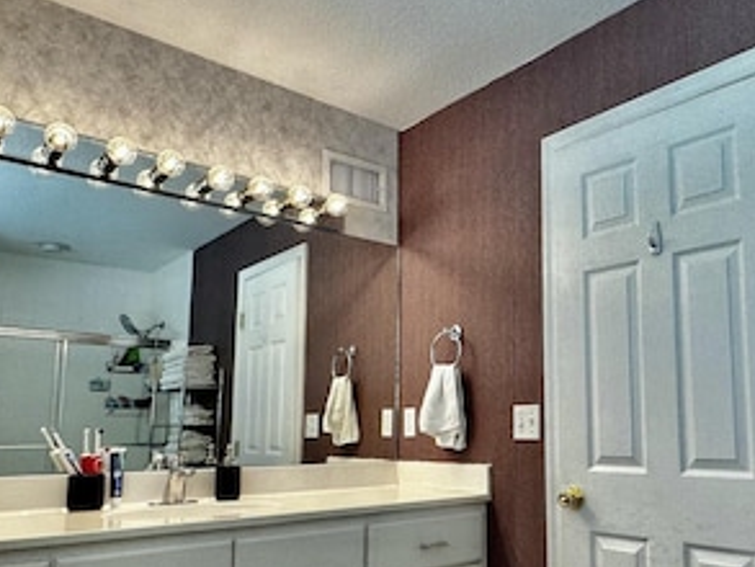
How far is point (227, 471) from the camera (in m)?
2.297
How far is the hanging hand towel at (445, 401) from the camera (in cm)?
247.1
